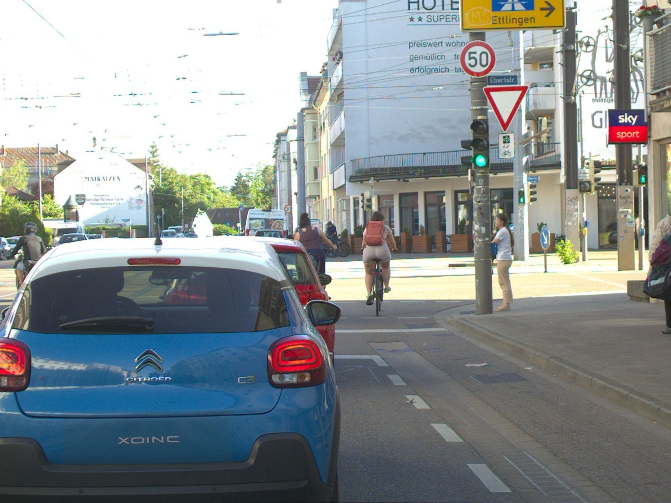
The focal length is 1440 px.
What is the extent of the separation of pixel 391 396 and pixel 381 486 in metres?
4.63

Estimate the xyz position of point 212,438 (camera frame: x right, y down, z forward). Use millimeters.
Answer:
(-509, 772, 5967)

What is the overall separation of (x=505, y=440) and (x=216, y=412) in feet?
16.5

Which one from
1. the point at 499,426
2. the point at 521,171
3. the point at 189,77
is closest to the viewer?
the point at 499,426

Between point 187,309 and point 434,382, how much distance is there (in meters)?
8.94

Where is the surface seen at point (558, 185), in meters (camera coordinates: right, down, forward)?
(10.46, -3.09, 67.23)

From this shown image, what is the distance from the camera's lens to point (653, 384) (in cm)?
1254

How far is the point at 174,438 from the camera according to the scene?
6109mm

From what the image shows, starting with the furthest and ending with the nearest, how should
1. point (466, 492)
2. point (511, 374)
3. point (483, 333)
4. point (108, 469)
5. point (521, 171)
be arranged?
point (521, 171) > point (483, 333) > point (511, 374) > point (466, 492) > point (108, 469)

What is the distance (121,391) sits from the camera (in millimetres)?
6093

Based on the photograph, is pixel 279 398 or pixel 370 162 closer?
pixel 279 398

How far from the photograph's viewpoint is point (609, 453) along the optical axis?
9666mm

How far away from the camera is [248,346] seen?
245 inches

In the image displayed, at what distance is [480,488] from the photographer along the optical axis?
8535mm

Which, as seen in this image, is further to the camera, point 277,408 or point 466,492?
point 466,492

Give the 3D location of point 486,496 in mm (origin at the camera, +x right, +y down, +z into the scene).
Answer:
(870, 1401, 8253)

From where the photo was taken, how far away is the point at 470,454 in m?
9.94

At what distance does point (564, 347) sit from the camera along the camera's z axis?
648 inches

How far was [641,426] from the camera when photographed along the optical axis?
1086cm

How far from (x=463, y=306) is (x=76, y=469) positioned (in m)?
20.9

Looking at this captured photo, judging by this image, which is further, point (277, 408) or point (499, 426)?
point (499, 426)

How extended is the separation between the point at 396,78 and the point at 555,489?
66.0 meters

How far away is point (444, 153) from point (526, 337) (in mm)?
56463
